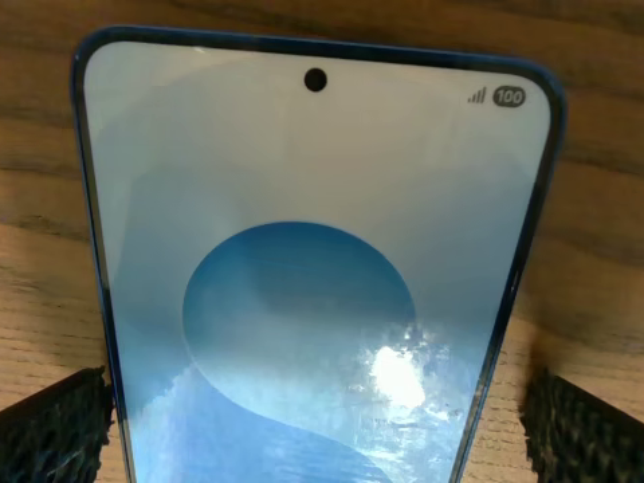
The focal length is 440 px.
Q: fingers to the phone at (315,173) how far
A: Around 5.1 centimeters to the phone.
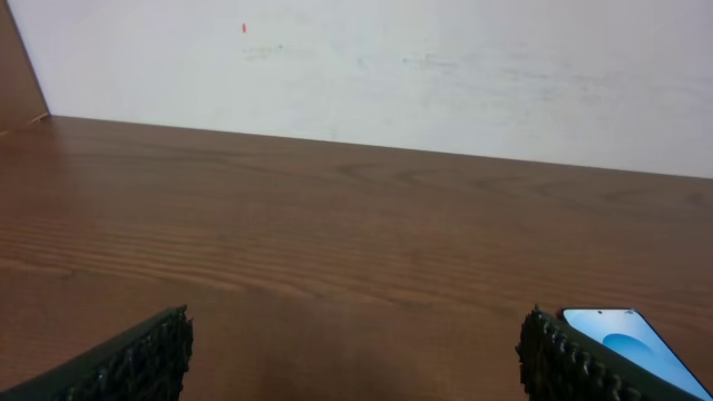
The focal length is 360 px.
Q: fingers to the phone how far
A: Around 31.2 centimeters to the phone.
